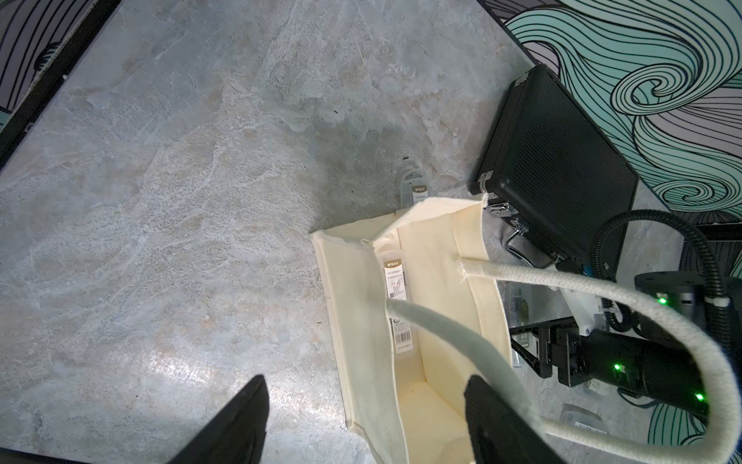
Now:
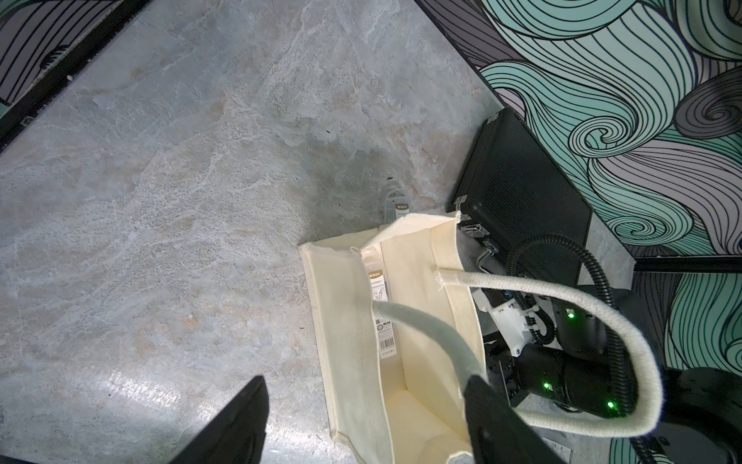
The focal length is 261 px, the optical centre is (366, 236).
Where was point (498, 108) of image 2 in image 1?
[528, 66]
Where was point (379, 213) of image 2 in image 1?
[395, 197]
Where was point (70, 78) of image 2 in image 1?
[65, 78]
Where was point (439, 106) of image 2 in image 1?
[459, 70]
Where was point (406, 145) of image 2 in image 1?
[422, 119]
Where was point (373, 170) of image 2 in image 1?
[387, 151]
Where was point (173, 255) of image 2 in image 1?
[184, 257]
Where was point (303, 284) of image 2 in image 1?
[318, 278]
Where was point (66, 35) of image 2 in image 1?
[56, 31]
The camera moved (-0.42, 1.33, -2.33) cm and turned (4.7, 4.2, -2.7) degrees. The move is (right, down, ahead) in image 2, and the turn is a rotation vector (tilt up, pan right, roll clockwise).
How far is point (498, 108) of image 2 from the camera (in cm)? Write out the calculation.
In image 1: (528, 66)
Lens distortion: small, but non-square pixels can throw off triangulation
Estimated depth ≈ 54.0 cm
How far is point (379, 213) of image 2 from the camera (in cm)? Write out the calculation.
In image 1: (395, 197)
Lens distortion: small
With the camera's turn undone = (395, 197) rotated by (-4.7, -4.2, 2.7) degrees = (377, 220)
Shift in y = 220 - 213 = 7 px, too small to triangulate
Estimated depth ≈ 39.5 cm
